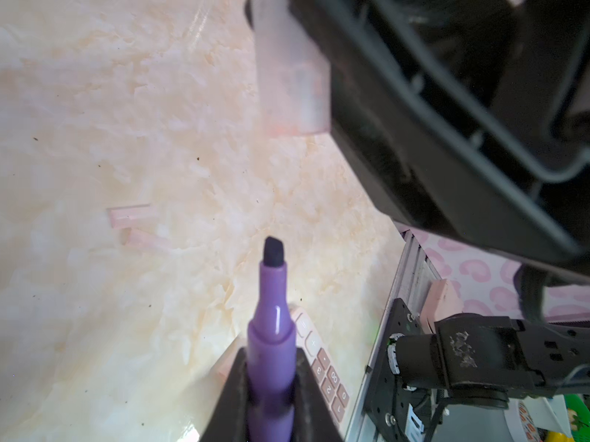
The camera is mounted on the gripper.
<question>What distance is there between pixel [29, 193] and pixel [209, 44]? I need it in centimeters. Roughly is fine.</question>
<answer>Close to 32 centimeters.</answer>
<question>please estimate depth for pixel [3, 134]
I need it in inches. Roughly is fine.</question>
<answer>It's about 6 inches away.</answer>
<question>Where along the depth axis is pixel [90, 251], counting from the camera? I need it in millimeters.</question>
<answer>Maybe 178 millimeters.</answer>
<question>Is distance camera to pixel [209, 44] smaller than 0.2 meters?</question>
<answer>no</answer>
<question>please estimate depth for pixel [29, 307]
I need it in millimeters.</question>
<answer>I'd estimate 144 millimeters.</answer>
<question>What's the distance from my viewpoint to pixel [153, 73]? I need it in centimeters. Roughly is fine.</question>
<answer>Roughly 28 centimeters from the viewpoint.</answer>
